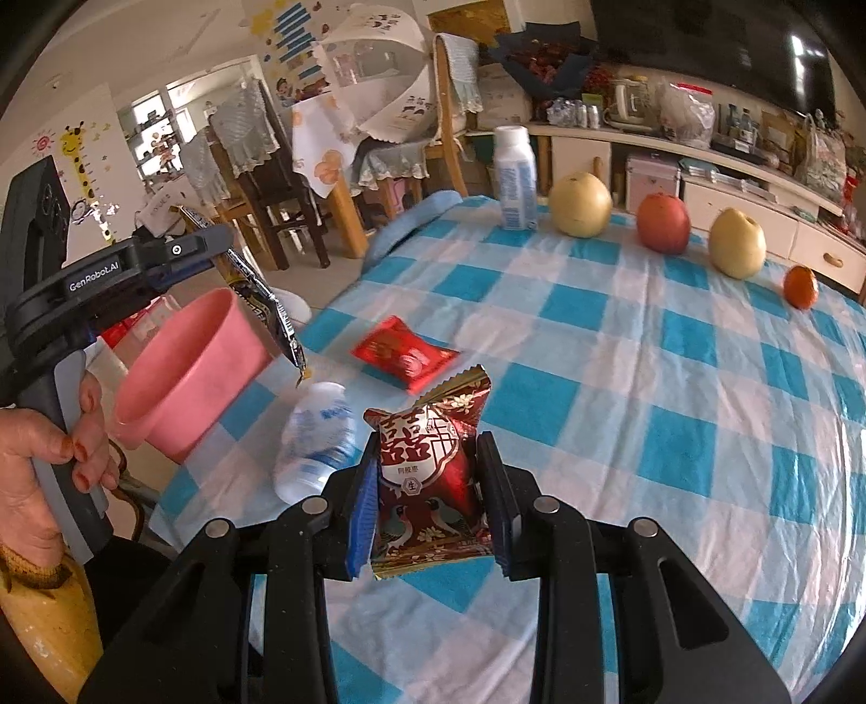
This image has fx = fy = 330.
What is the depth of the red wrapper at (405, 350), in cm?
25.6
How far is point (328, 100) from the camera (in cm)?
94.0
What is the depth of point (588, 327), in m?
0.26
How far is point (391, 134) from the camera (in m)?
1.13
